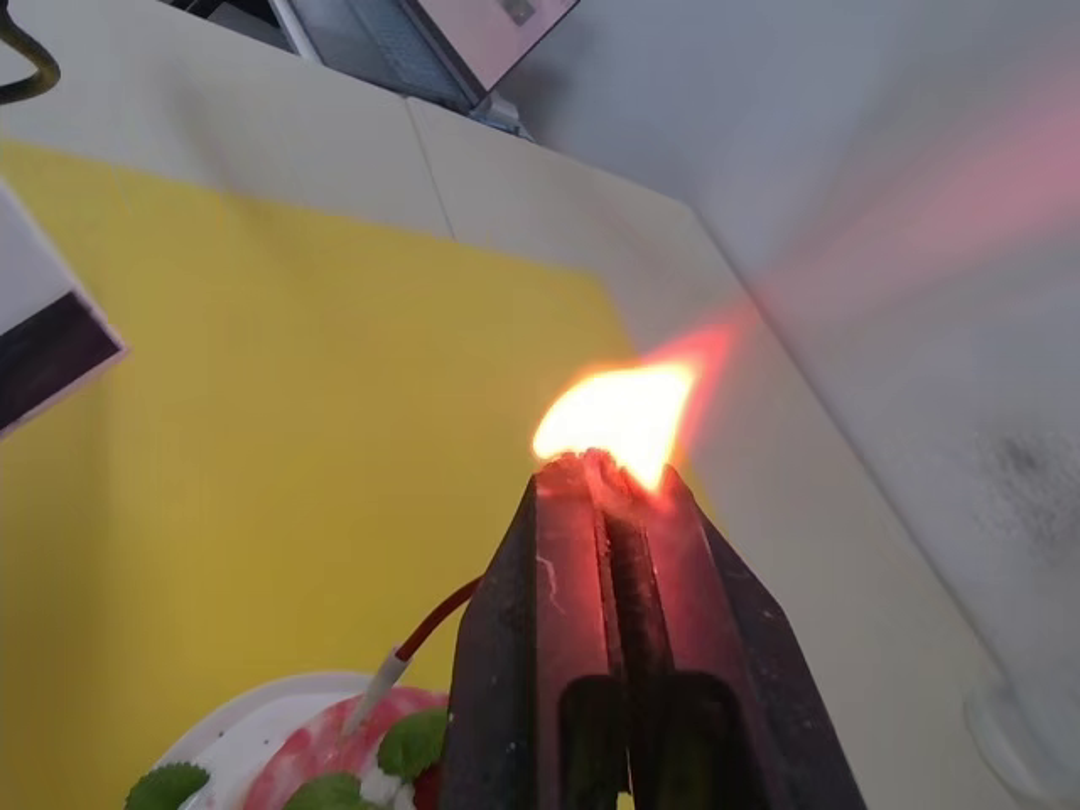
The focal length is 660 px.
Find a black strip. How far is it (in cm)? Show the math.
Pixel: (61, 341)
Edges: (17, 326), (60, 388)
Apparent size = √((60 - 17)² + (388 - 326)²) = 75 px
True size ≈ 1.1 cm
Depth = focal length · true size / apparent size = 660 · 1.1 / 75 = 9.7 cm
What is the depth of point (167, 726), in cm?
19.1
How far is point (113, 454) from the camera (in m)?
0.23
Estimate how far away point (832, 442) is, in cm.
61.4
